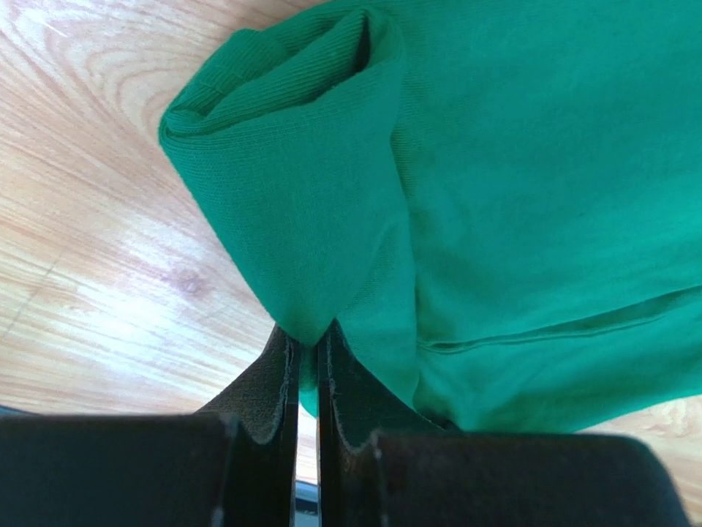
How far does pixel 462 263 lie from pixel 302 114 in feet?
0.288

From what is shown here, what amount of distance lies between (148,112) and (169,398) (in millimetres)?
139

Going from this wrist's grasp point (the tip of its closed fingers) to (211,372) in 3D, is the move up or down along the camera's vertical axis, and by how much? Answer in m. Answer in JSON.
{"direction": "down", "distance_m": 0.027}

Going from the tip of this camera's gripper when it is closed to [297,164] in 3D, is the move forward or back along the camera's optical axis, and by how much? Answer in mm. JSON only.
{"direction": "back", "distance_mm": 38}

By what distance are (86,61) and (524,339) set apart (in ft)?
0.598

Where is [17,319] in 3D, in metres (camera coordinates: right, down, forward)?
(-0.122, 0.020, 0.162)

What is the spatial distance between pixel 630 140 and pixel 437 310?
8.2 centimetres

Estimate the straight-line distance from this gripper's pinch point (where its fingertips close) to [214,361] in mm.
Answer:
67

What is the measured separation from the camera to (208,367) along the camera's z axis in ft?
0.645

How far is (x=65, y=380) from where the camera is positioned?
0.190m

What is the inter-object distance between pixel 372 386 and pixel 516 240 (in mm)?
95

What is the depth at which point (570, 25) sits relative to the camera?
118 millimetres

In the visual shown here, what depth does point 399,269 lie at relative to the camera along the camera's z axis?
0.528 feet

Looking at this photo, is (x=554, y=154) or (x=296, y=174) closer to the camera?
(x=296, y=174)

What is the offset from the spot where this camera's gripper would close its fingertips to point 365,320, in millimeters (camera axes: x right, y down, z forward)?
(18, 0, 18)

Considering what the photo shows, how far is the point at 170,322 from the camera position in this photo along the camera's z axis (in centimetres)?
17.4

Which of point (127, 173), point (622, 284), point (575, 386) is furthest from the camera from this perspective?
point (575, 386)

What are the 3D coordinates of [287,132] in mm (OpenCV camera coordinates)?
(-14, -29, 105)

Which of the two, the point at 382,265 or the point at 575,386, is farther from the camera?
the point at 575,386

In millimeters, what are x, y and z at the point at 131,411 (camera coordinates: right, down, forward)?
(-102, 69, 213)

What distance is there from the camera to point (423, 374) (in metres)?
0.211

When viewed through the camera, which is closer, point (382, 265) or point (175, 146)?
point (175, 146)

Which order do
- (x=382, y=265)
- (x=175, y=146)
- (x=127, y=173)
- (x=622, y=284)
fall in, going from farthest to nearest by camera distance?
(x=622, y=284) → (x=382, y=265) → (x=127, y=173) → (x=175, y=146)

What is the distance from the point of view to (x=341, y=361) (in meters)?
0.104

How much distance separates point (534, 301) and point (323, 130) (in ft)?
0.379

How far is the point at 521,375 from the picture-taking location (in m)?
0.226

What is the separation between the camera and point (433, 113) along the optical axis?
130 mm
